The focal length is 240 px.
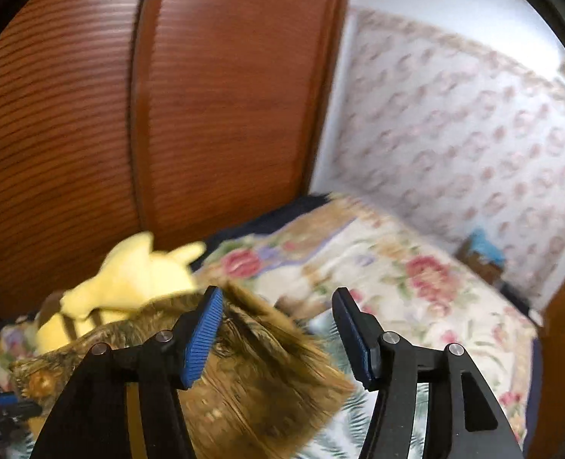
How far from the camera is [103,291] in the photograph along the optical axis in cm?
30.5

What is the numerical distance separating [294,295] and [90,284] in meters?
0.488

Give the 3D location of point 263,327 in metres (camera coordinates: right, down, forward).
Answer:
(-0.017, 0.087, 0.195)

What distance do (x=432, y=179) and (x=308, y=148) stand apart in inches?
41.35

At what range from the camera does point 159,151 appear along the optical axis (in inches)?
21.14

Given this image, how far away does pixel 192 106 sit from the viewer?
1.766ft

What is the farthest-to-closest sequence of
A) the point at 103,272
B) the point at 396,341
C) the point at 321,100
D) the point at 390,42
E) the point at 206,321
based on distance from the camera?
the point at 390,42 > the point at 321,100 > the point at 103,272 > the point at 206,321 > the point at 396,341

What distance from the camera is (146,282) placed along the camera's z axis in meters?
0.343

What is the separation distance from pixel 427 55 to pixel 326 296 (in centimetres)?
174.2

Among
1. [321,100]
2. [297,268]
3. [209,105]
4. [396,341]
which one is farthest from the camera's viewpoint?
[321,100]

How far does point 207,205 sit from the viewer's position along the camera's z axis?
759 mm

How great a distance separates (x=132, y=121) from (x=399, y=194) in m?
1.751

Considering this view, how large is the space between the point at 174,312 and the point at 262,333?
0.378ft

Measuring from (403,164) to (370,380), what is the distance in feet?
5.916

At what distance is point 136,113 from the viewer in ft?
1.418

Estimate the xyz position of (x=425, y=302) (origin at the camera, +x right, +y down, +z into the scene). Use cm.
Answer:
(50.5, 25.7, 69.0)

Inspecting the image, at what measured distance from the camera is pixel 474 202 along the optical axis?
1.240 metres

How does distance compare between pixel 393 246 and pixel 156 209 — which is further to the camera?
pixel 393 246

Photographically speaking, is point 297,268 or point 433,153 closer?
point 297,268

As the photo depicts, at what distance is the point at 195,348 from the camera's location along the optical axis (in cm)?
7.7

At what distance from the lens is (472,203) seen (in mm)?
1252

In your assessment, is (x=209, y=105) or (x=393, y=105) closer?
(x=209, y=105)

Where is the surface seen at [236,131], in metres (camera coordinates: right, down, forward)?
(-0.144, -0.313, 0.694)
